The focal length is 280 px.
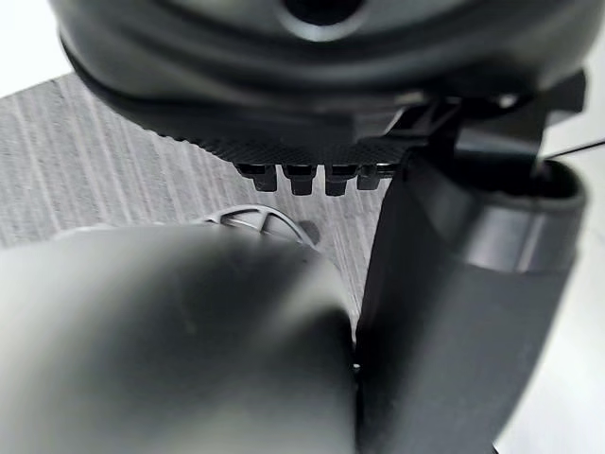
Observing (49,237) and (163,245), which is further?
(49,237)

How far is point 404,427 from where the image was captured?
0.202 ft

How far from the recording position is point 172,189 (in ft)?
1.863

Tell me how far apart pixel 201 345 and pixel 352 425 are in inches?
1.59

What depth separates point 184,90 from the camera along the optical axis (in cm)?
5.1

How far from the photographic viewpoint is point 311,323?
0.080 metres

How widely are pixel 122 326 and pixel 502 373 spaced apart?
0.079m

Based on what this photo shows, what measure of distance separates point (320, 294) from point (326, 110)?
0.199ft

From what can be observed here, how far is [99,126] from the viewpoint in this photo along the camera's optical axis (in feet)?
1.851

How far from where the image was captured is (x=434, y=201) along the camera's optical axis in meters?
0.049

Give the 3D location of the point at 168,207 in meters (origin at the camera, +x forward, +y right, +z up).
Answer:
(0.571, -0.299, 0.069)

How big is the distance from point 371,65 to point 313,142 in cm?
2.1

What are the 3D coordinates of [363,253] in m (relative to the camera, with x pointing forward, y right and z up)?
(0.571, 0.097, -0.024)

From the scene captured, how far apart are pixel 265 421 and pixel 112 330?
0.039m

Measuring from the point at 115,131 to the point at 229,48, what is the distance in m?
0.676

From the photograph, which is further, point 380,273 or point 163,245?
point 163,245

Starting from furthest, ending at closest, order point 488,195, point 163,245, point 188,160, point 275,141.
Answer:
point 188,160, point 163,245, point 275,141, point 488,195

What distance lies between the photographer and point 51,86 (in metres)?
0.560

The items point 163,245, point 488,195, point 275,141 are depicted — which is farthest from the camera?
point 163,245

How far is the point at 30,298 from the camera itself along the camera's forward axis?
0.219 feet

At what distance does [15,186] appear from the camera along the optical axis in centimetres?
58.0

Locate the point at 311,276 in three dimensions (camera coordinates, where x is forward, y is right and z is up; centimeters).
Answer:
(10.9, -0.2, -1.4)
